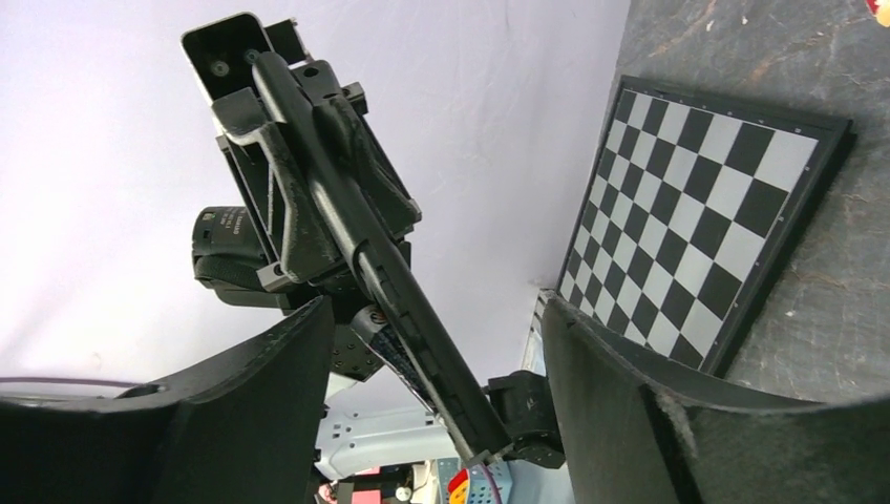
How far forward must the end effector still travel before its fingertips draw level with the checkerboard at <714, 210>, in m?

0.181m

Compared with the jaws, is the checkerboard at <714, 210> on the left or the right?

right

